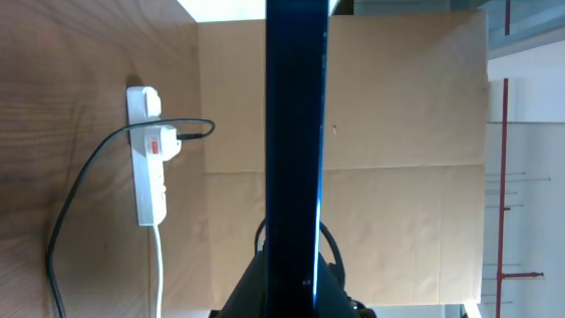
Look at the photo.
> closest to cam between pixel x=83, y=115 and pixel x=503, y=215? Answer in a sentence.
Pixel x=83, y=115 is nearer the lens.
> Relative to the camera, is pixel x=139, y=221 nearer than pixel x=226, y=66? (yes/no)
yes
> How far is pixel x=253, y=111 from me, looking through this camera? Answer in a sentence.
Its depth is about 91.5 cm.
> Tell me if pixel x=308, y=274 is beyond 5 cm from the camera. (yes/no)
yes
